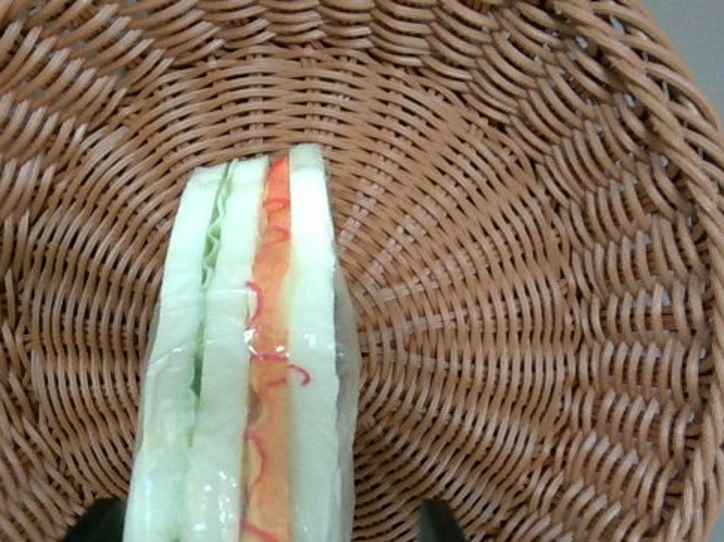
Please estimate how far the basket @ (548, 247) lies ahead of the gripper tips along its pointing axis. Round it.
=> 0.06 m.
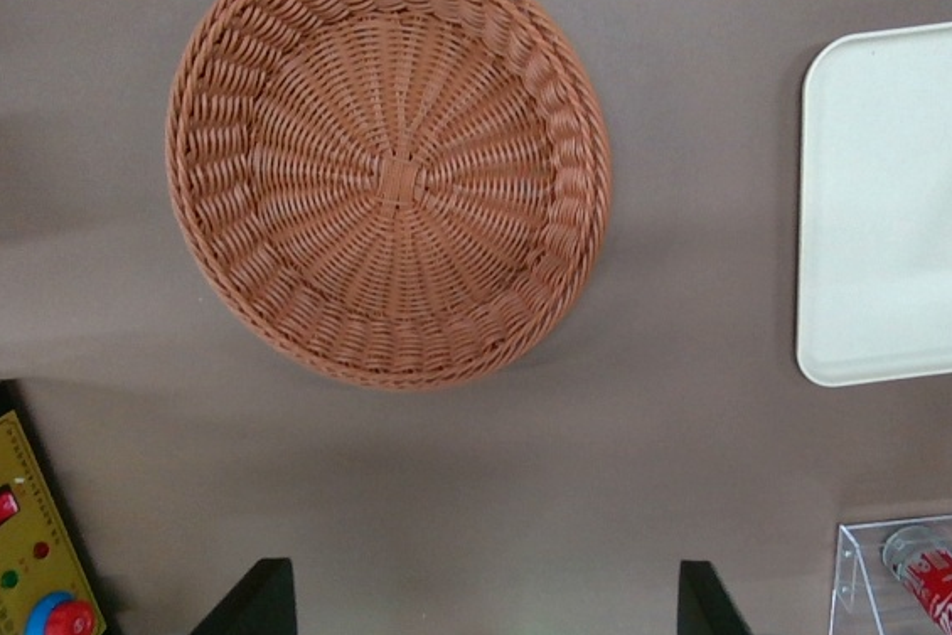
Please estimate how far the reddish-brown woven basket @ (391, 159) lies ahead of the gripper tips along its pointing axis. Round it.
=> 0.33 m.
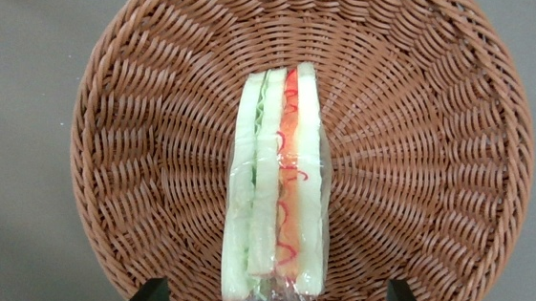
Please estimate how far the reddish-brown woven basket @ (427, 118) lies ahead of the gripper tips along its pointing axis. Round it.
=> 0.11 m.
